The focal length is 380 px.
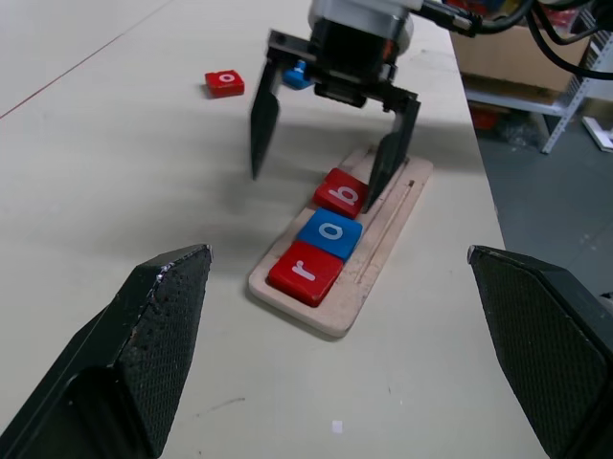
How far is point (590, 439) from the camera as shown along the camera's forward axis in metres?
0.062

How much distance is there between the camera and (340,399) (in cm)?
17.1

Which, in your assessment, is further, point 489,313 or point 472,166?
point 472,166

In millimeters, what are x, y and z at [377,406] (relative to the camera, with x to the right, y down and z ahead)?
(31, 80, 170)

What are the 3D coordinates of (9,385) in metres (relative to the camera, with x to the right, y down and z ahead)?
(-0.135, 0.070, 0.167)

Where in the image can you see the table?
(116, 143)

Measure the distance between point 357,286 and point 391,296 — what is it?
20mm

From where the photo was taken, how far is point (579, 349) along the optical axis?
0.063 m

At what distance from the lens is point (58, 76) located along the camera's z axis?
35.2 cm

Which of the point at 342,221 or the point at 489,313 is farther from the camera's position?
the point at 342,221

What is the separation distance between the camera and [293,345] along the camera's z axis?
18.7 centimetres

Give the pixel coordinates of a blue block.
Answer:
(299, 73)

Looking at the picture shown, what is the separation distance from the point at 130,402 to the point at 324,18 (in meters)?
0.191

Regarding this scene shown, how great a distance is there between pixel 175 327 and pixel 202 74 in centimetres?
36.0

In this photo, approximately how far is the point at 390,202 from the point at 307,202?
57mm

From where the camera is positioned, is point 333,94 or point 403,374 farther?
point 333,94

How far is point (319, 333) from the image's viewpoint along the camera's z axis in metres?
0.192

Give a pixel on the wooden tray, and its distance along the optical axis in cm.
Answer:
(377,262), 22.3 cm

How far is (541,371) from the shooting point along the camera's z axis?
7.2 centimetres

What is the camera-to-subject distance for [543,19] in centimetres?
25.0
